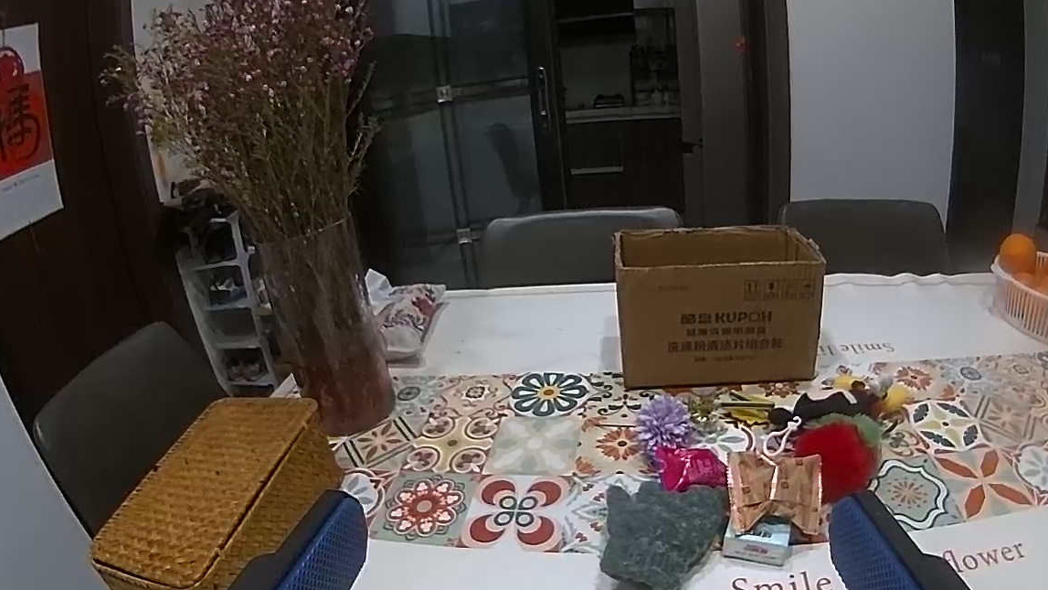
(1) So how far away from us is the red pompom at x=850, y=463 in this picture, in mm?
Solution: 446 mm
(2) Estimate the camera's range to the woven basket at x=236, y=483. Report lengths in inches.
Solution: 15.8 in
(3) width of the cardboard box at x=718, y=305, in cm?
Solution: 22.9 cm
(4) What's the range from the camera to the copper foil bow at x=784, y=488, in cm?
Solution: 40.9 cm
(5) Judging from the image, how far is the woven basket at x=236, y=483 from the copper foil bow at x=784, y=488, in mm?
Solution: 457 mm
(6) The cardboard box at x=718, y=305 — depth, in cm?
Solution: 60.0 cm
